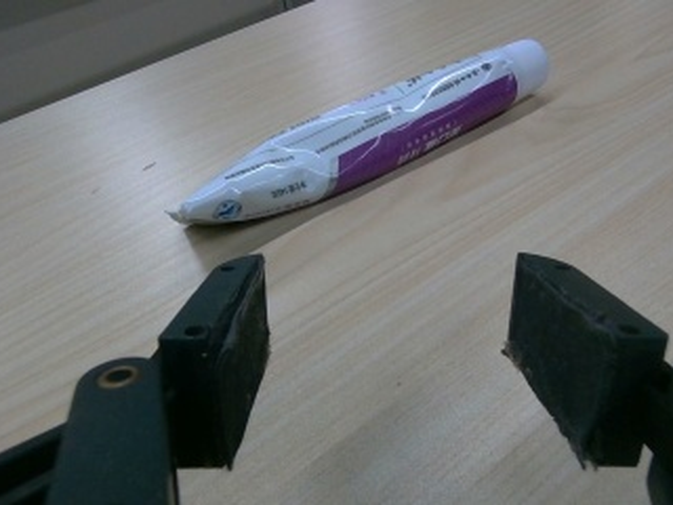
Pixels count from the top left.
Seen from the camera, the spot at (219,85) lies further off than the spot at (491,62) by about 0.13 metres.
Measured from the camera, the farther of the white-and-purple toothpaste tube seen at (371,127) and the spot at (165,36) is the spot at (165,36).
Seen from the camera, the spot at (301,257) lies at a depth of 0.19 metres.
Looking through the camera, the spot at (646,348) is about 0.06 metres away.
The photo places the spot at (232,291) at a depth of 0.09 metres.
